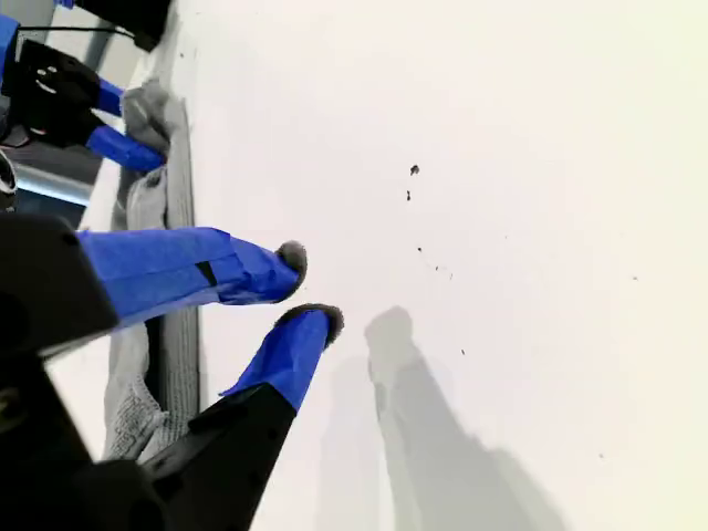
sensor-to-surface at column 646, row 226 distance (centimeters) = 11
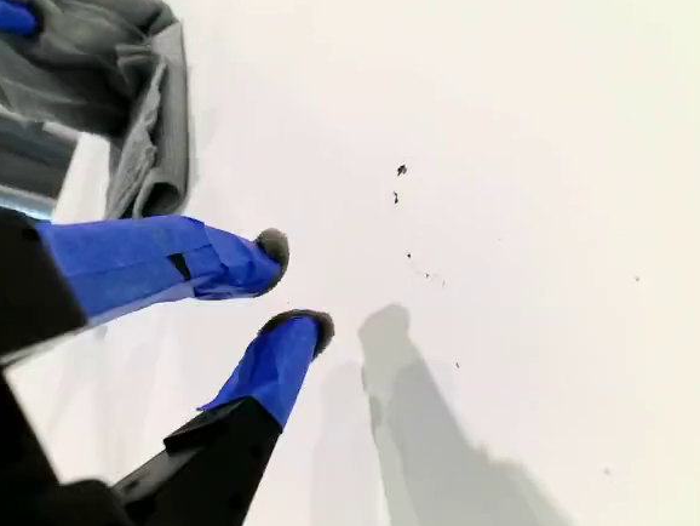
sensor-to-surface at column 630, row 302 distance (centimeters) = 11
